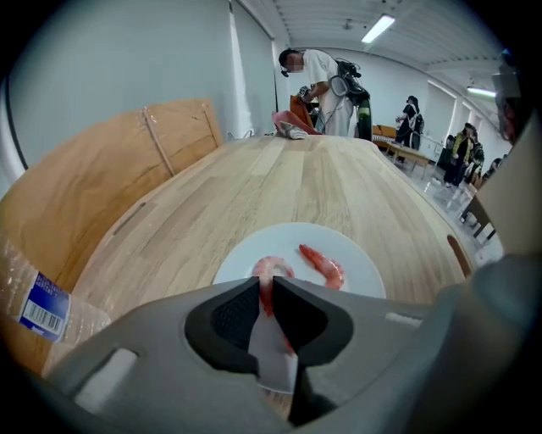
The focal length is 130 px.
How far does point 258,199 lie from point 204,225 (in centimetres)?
9.6

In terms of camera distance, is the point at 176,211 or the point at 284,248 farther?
the point at 176,211

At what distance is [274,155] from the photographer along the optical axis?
380 mm

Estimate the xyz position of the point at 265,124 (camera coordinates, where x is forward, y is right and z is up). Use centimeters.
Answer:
(187.2, -6.4, 152.2)

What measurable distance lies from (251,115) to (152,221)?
1.825 metres

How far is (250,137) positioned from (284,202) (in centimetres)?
67.1

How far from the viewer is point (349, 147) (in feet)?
1.321

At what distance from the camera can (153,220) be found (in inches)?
8.17

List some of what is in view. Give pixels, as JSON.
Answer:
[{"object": "curled shrimp", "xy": [272, 270]}]

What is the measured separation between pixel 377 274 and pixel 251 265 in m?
0.126

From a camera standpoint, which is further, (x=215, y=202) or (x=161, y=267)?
(x=215, y=202)

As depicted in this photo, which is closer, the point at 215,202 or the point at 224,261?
the point at 224,261

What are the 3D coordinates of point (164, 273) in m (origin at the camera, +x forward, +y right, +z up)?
(0.127, -0.132, -0.074)

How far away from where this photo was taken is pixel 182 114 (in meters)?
0.386

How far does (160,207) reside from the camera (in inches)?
9.50

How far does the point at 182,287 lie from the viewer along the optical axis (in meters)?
0.114

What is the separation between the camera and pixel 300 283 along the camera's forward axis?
3.56 inches

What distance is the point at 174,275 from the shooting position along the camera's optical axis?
0.411 feet
